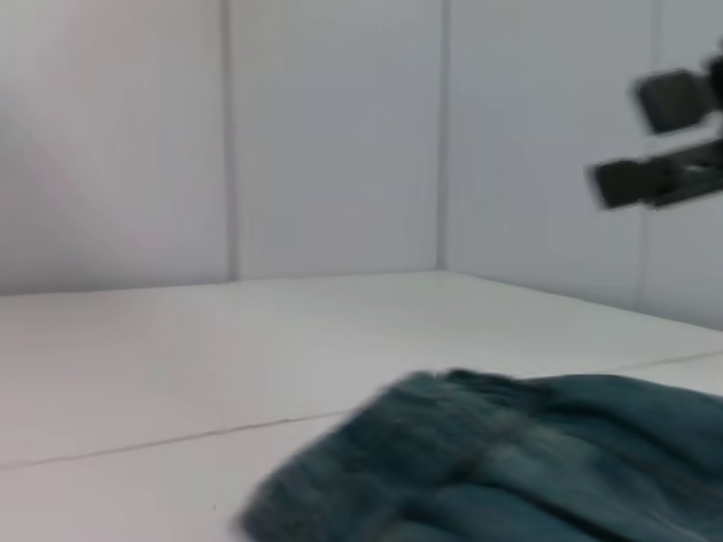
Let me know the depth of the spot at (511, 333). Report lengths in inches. 30.0in
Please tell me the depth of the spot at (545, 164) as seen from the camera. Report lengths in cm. 106.1cm
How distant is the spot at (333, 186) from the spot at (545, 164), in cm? 32.9cm
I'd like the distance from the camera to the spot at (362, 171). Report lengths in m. 1.144m
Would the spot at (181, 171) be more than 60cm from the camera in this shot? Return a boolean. true
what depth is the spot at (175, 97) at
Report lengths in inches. 38.8in
